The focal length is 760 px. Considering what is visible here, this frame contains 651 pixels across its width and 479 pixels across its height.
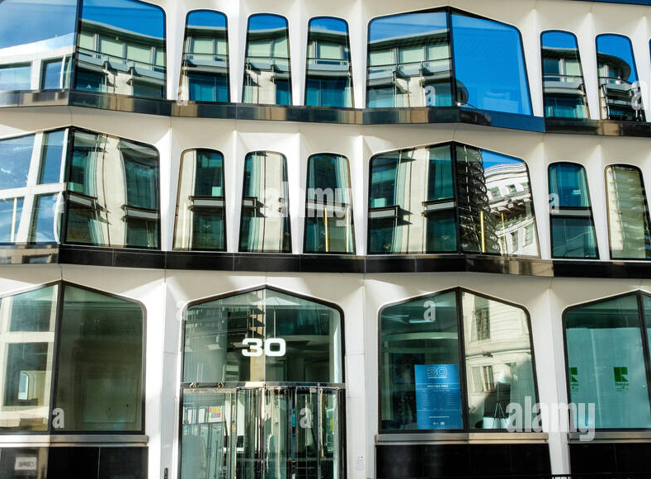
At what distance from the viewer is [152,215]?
17.8 metres

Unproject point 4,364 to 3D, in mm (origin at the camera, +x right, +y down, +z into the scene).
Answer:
(-7002, 2728, 16430)

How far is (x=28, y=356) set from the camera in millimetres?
16459

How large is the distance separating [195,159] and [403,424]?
791 cm

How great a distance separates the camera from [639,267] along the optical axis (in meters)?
19.4

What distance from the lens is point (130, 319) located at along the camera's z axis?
56.6 feet

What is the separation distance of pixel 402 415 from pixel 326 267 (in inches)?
150

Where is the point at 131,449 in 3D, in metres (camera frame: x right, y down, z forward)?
(-4.18, 4.52, 16.27)

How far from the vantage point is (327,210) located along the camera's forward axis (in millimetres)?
18495

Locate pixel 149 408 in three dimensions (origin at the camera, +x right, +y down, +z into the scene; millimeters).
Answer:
(-3879, 3723, 16690)

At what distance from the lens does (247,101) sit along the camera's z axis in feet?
61.4

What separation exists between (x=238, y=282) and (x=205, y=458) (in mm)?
3983

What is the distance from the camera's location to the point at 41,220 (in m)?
16.9

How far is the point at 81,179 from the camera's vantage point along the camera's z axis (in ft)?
56.5

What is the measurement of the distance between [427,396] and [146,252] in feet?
23.8

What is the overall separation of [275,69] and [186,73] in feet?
7.24

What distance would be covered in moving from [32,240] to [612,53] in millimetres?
15753

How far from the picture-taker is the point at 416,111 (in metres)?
18.6
